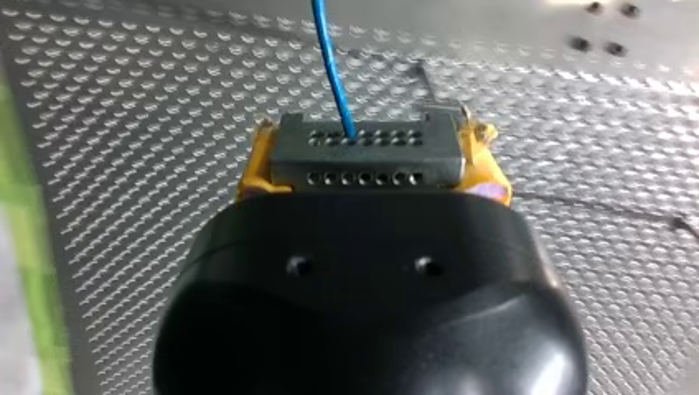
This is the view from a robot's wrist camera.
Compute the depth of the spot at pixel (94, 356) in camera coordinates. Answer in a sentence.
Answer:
The depth is 25.0 inches.
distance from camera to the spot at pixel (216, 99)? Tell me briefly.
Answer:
Roughly 17.7 inches.
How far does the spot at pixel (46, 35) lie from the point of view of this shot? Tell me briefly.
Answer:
16.7 inches from the camera.
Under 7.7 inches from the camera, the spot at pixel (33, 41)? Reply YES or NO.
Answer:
NO
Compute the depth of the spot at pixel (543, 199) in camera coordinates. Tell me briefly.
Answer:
About 19.3 inches from the camera.
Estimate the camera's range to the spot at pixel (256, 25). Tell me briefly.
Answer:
Looks like 16.3 inches.
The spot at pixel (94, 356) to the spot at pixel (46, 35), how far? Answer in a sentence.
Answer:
I get 16.0 inches.
